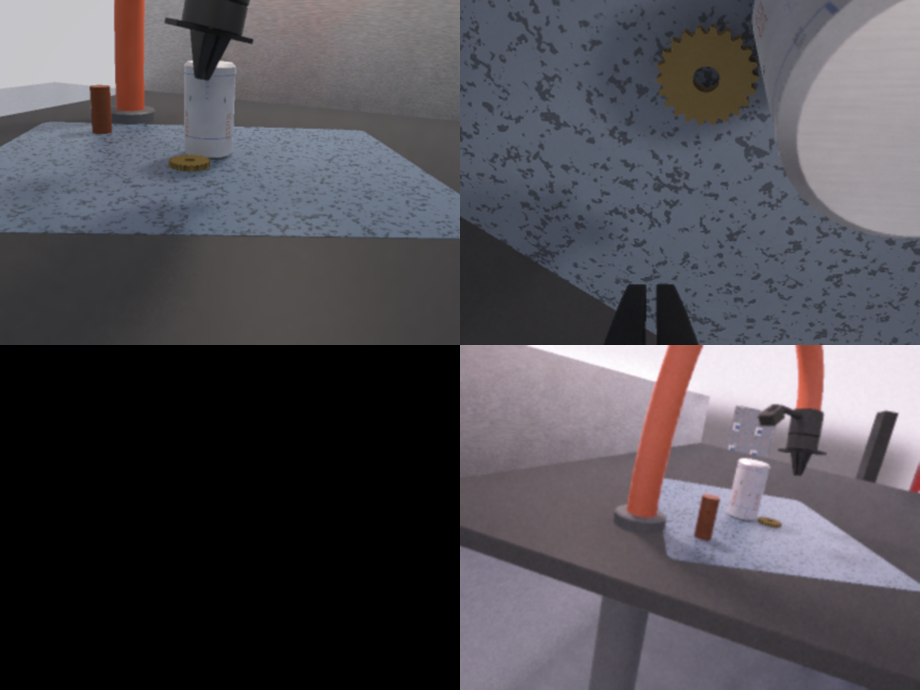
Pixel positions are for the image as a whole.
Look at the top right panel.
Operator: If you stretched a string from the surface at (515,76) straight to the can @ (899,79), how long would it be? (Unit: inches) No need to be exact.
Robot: ~8 in
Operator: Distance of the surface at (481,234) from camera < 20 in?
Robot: yes
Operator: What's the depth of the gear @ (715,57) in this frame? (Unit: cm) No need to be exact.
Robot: ~20 cm
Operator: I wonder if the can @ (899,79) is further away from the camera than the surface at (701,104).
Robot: no
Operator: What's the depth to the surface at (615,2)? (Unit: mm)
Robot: ~195 mm
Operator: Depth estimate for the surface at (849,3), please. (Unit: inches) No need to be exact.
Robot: ~3 in
